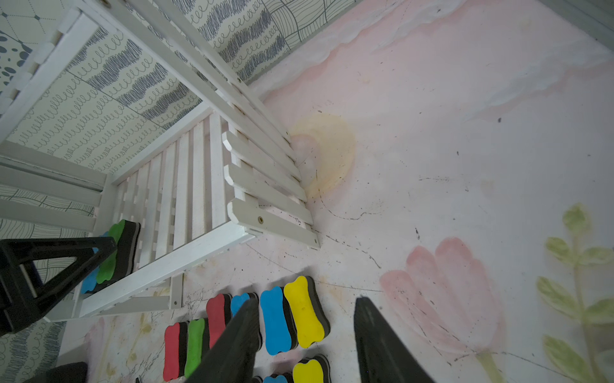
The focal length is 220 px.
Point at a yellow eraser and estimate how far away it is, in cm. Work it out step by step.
Position in the image: (310, 319)
Opposite edges: (292, 315), (320, 305)
Span in pixels = √((320 - 292)² + (315 - 305)²) = 30 px
Real span ≈ 3.7 cm
Distance = focal length × real span / span in pixels = 220 × 3.7 / 30 = 27.1 cm
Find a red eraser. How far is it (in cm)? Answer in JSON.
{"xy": [218, 305], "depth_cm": 33.2}
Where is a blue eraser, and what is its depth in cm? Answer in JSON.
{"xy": [280, 331], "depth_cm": 27.2}
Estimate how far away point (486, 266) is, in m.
0.22
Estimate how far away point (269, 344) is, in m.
0.27
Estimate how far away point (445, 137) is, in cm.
27.5
